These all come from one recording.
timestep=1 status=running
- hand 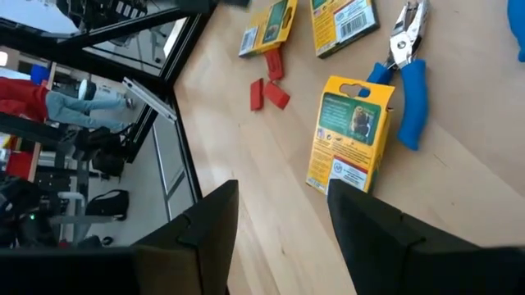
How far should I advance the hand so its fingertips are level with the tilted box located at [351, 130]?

12.9cm

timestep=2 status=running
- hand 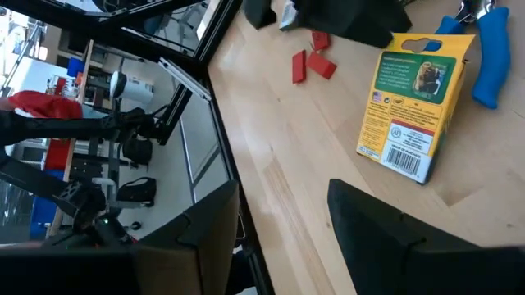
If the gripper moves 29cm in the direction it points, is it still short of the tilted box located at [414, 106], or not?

No

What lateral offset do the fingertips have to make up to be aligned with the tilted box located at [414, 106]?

Right by 11.5cm

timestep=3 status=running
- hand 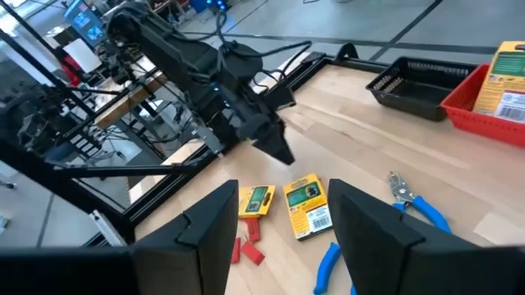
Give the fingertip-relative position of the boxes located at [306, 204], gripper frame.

Right by 6.9cm, down by 21.0cm, forward by 31.3cm

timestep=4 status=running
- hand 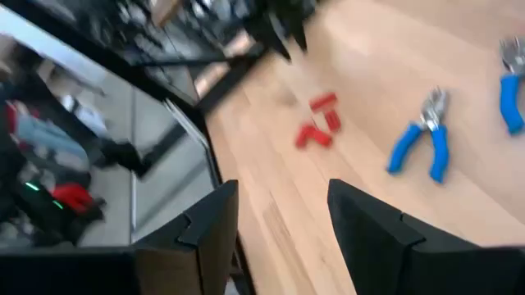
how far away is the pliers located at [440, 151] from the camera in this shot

32.1cm

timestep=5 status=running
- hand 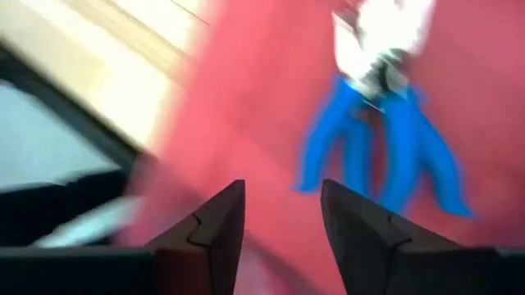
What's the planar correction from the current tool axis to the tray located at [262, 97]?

Left by 1.0cm, up by 2.1cm

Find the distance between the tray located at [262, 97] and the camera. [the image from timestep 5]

18.9cm

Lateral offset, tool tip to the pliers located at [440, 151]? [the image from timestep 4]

Right by 20.6cm

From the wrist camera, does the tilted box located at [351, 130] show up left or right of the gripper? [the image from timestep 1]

Right

